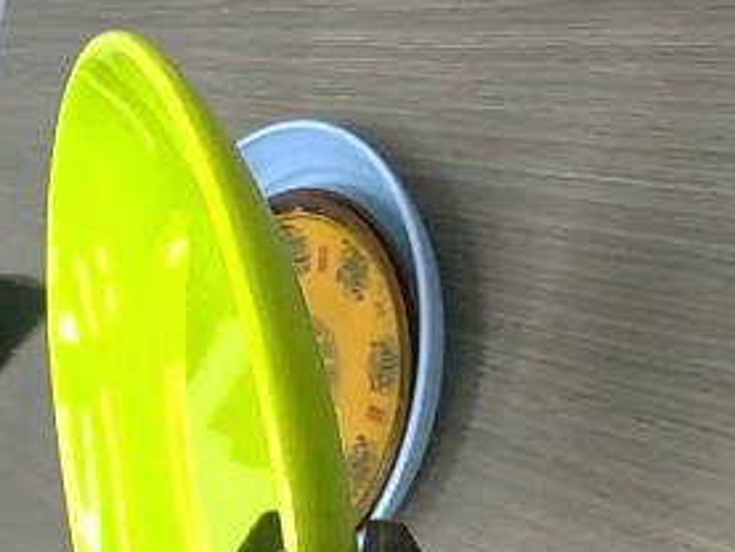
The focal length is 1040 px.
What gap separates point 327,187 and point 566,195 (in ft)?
0.36

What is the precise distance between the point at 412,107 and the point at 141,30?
229 millimetres

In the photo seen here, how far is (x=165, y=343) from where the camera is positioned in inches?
8.22

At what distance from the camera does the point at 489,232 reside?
38.9cm

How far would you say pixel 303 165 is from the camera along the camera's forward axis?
0.45 m

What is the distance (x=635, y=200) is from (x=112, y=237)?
196 mm

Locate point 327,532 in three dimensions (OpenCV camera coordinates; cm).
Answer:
(-0.4, 2.7, 10.6)

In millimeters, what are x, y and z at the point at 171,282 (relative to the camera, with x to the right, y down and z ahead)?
(-38, 2, 201)

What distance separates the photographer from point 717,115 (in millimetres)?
331

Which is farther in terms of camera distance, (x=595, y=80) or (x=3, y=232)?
(x=3, y=232)

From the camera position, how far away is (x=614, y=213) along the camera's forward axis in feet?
1.16

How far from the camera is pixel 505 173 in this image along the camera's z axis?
38.9cm

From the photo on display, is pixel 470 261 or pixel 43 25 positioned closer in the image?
pixel 470 261

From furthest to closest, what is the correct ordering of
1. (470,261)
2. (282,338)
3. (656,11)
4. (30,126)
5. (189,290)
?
(30,126) → (470,261) → (656,11) → (189,290) → (282,338)

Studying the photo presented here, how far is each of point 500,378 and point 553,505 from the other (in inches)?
2.01

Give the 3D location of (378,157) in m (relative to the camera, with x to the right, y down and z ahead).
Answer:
(0.004, -0.043, 0.398)

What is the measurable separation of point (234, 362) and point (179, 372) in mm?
30

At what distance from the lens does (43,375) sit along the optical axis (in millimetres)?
623

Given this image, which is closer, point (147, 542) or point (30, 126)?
point (147, 542)

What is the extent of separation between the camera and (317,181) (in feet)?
1.45

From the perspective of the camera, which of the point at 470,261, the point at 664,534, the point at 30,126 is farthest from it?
the point at 30,126

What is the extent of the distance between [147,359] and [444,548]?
7.81 inches

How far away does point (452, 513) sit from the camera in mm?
378
